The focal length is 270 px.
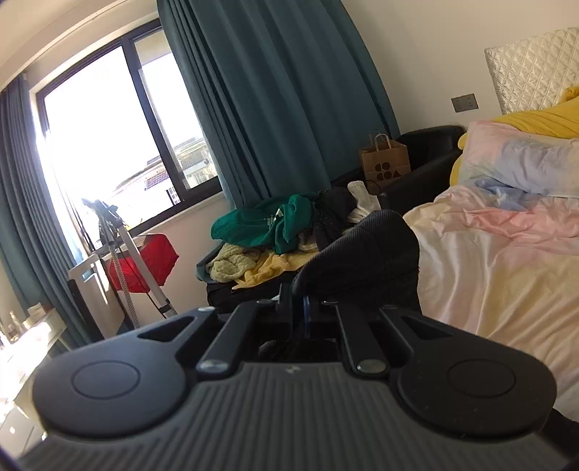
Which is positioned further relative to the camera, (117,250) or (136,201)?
(136,201)

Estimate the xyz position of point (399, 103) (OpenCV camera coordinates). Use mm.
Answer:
(730, -861, 1671)

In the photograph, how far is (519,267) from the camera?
365mm

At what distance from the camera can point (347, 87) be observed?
1.673m

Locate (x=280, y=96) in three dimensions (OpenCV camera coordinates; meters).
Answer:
(-0.092, -0.807, 1.558)

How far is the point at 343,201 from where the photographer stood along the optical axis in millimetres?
1283

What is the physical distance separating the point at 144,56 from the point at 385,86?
177.1 cm

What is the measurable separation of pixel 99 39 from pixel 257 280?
1.975 m

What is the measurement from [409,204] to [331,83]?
1061 mm

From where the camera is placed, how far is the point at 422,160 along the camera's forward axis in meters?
1.485

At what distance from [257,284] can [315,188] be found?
2.529ft

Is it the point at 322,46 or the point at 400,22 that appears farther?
the point at 322,46

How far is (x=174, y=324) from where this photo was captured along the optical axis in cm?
7.6

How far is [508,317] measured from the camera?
29.5 cm

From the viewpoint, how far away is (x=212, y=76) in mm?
1395

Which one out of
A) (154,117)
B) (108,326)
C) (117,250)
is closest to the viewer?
(108,326)

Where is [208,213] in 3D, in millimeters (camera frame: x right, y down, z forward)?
(-550, -75, 1657)

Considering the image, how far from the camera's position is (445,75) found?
117.3cm

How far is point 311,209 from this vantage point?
128.9 cm

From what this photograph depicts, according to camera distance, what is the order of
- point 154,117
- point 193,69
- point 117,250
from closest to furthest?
point 117,250, point 193,69, point 154,117

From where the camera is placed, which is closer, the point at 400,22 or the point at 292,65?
the point at 400,22

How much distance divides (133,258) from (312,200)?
892 millimetres

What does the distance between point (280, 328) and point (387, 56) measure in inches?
76.86
